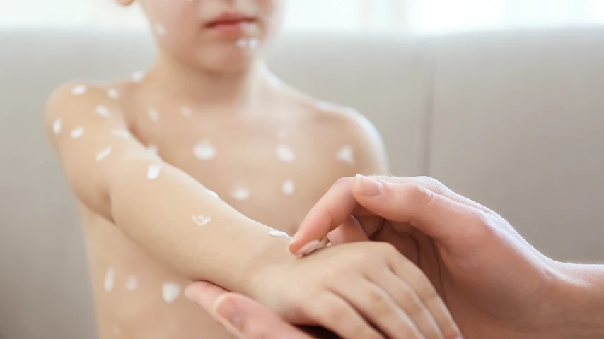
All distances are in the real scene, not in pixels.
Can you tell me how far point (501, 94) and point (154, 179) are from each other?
566 millimetres

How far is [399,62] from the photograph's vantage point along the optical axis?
0.86m

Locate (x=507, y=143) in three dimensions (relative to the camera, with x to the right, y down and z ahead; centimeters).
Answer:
(31, -4, 80)

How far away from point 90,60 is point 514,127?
65 cm

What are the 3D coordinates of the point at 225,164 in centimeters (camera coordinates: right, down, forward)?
(-8, -1, 59)

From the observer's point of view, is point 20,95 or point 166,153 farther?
point 20,95

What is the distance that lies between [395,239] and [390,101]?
0.47 metres

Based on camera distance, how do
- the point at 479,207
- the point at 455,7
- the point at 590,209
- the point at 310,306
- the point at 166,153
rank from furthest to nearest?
the point at 455,7, the point at 590,209, the point at 166,153, the point at 479,207, the point at 310,306

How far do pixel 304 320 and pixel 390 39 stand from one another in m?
0.64

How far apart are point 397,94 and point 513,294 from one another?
0.52 m

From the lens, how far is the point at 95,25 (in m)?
0.85

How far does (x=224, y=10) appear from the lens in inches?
20.5

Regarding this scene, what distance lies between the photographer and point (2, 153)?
2.50 ft

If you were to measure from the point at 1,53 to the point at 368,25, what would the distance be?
583mm

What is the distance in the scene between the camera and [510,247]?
0.36m

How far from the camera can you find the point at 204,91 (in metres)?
0.60

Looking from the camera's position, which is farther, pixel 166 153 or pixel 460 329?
pixel 166 153

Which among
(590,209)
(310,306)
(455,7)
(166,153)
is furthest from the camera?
(455,7)

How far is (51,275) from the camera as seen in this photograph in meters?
0.79

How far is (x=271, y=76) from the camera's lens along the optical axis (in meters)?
0.68

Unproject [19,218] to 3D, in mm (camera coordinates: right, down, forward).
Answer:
(-408, 71, 771)

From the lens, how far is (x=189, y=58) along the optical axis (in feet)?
1.82
